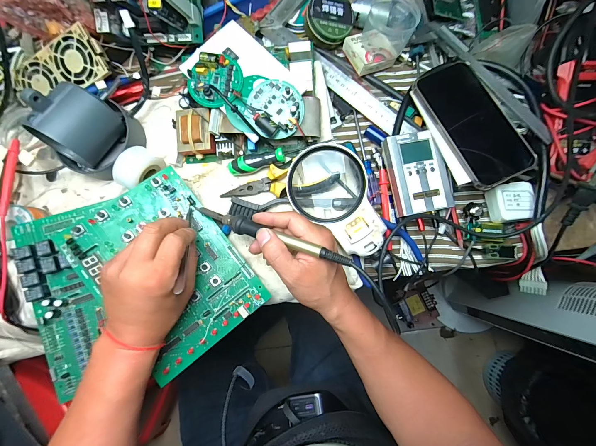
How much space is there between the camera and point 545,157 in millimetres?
323

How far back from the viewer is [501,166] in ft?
1.143

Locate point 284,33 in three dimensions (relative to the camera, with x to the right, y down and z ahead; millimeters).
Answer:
(-19, -269, 398)

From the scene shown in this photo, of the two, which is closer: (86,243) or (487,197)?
(86,243)

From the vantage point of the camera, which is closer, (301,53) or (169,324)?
(169,324)

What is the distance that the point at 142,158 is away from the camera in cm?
36.1

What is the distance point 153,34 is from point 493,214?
50.8cm

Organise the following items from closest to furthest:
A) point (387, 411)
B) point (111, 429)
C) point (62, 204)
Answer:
point (111, 429) < point (387, 411) < point (62, 204)

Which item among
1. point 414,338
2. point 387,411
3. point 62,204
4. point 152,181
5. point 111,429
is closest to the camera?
point 111,429

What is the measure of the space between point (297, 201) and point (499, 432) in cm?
113.0

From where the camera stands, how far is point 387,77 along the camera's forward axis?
41.3 cm

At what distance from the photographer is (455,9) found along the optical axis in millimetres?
381

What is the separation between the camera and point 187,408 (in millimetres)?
505

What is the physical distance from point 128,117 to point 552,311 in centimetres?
84.6

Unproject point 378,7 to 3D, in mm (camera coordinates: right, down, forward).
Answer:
(112, -299, 388)

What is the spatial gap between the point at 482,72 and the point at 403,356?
14.17 inches

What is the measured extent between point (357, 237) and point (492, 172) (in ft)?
0.644

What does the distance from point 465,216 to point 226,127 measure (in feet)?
1.106

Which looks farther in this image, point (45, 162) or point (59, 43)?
point (45, 162)

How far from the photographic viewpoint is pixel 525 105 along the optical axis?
33.8cm

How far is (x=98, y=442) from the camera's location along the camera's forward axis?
252 millimetres

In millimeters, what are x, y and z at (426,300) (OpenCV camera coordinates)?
(405, 245, 882)

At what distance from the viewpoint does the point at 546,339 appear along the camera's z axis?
566mm
